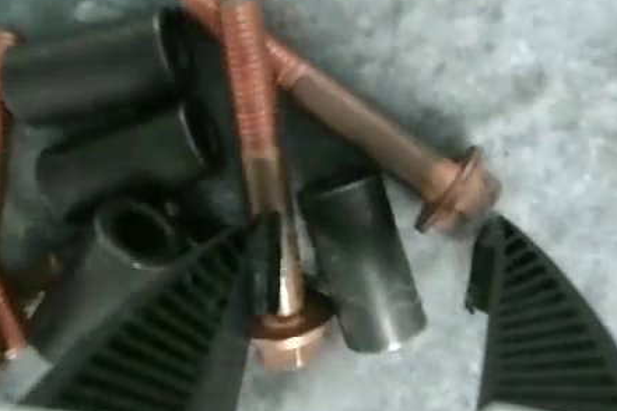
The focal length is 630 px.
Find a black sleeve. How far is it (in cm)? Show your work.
Position in the image: (363, 259)
Endpoints: (334, 181), (388, 351)
Span in pixels = √((388 - 334)² + (351 - 181)²) = 178 px
Physical span ≈ 3.6 cm
Depth = focal length · physical span / span in pixels = 630 · 3.6 / 178 = 12.7 cm
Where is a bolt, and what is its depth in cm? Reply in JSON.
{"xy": [258, 154], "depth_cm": 12.6}
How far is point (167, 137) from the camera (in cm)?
12.2
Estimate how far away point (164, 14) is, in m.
0.125
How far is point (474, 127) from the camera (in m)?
0.130
